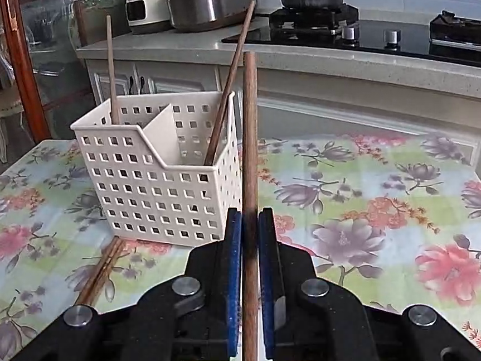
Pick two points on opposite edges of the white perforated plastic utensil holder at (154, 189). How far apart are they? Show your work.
True span ≈ 16.1 cm
Edges: (150, 95), (164, 241)
Apparent span = √((164 - 150)² + (241 - 95)²) = 147 px
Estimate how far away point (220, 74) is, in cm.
90.1
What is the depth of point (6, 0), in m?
1.079
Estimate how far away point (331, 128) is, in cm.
76.8
